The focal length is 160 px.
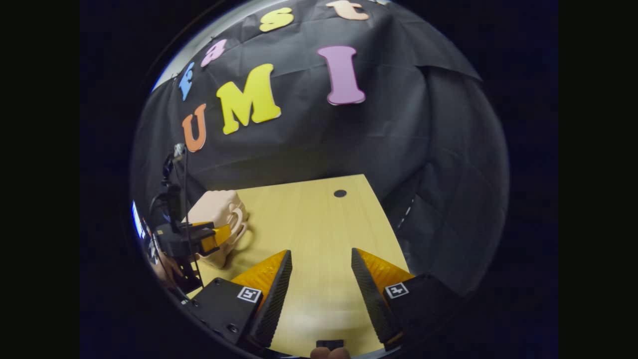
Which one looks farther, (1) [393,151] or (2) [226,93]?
(1) [393,151]

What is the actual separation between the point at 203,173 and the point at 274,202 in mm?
512

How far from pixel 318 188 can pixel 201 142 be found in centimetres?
71.6

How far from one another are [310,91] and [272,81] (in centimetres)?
18.2

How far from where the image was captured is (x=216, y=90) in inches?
20.99

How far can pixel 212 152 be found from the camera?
0.727 metres

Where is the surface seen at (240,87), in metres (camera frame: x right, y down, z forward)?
(-0.352, -0.561, 0.539)

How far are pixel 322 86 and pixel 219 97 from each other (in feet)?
1.646

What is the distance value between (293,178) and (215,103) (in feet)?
2.066

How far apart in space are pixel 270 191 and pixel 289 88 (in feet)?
1.900

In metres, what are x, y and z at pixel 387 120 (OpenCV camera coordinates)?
(0.334, -0.401, 0.663)

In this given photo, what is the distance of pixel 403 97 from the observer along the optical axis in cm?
58.5

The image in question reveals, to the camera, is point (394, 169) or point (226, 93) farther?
point (394, 169)

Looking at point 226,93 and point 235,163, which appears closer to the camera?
point 226,93

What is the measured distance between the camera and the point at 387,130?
0.693 metres

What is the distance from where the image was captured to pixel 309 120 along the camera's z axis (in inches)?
25.87

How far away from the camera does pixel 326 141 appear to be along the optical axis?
726 millimetres

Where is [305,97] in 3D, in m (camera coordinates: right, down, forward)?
(-0.051, -0.468, 0.587)

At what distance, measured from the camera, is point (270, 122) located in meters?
0.661

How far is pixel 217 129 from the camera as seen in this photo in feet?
2.177

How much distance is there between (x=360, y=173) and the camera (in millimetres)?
843
